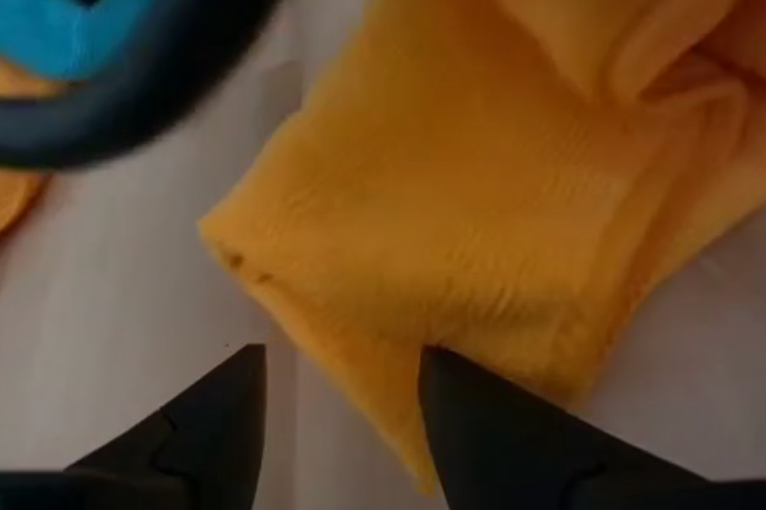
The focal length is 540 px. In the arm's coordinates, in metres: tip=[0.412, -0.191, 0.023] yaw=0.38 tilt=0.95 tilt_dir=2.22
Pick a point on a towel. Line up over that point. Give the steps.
Towel: pixel (392, 401)
Where the gripper would land: (369, 395)
Gap right in the image ≈ 0.004 m
Gap up in the image ≈ -0.001 m
Image right, in the arm's axes = (cos(yaw), sin(yaw)) = (cos(0.38), sin(0.38)) = (0.929, 0.371)
Image up, in the arm's axes = (-sin(yaw), cos(yaw)) = (-0.371, 0.929)
Move = gap right * image right + gap up * image up = 0.004 * (0.929, 0.371) + (-0.001) * (-0.371, 0.929) = (0.004, 0.001) m
Goal = tip + move = (0.412, -0.191) + (0.004, 0.001) = (0.416, -0.190) m
Distance to move = sqrt(0.004^2 + 0.001^2) = 0.004 m
Already lined up (within 0.02 m)? 0.004 < 0.02, so yes
